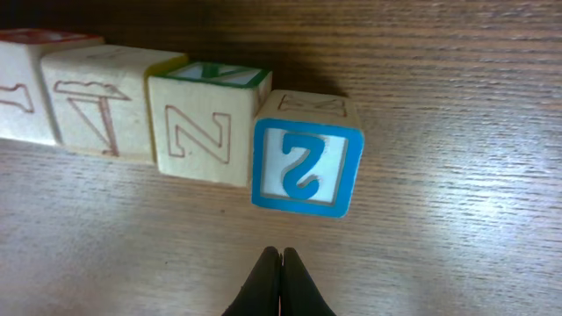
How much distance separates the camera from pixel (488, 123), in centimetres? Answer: 9.8
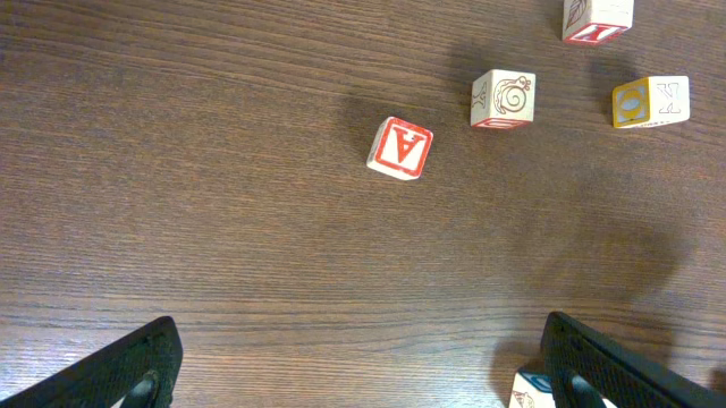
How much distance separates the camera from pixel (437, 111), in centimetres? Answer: 25.9
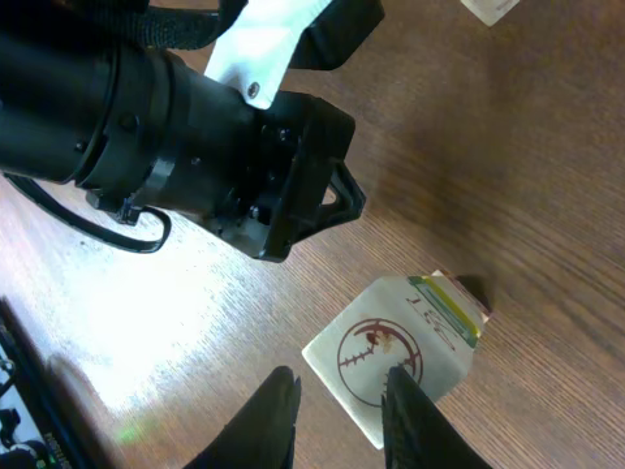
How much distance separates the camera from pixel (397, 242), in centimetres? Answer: 25.5
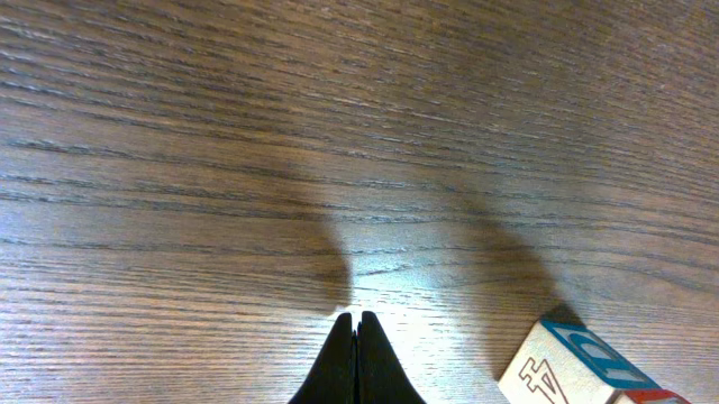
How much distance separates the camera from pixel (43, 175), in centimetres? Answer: 7.2
